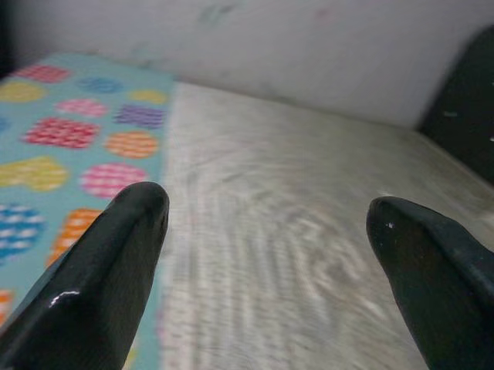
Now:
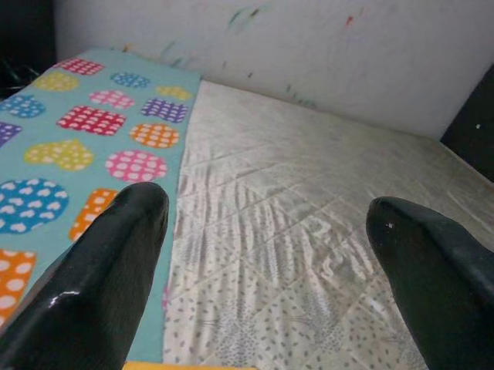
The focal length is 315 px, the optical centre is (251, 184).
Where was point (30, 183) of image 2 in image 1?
[0, 210]
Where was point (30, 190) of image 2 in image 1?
[1, 217]
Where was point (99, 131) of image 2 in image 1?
[71, 144]
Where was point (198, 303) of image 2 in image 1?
[194, 326]
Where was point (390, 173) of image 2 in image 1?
[372, 166]
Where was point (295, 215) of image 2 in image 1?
[283, 219]
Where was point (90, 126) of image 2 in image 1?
[60, 140]
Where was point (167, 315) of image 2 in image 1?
[162, 344]
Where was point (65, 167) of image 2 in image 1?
[37, 188]
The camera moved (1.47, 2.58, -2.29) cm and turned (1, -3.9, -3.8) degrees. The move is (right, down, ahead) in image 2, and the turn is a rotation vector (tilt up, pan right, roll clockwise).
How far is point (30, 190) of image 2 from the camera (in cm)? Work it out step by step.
Match in image 1: (1, 217)
Lens distortion: small
Corrected for the turn = (1, 217) rotated by (-1, 3.9, 3.8) degrees = (32, 206)
Parallax in y = 206 - 190 = 16 px
Pixels from centre = 206 - 184 = 22 px
Depth = (focal length * move down - pixels from centre * move ahead) / parallax = (315 * 2.58 - 22 * (-2.29)) / 16 = (812.7 - (-50.38)) / 16 = 863.08 / 16 = 53.9 cm
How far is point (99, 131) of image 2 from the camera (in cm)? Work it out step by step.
Match in image 1: (71, 144)
Lens distortion: small
Corrected for the turn = (71, 144) rotated by (-1, 3.9, 3.8) degrees = (101, 140)
Parallax in y = 140 - 131 = 9 px, too small to triangulate
Depth ~ 74.2 cm
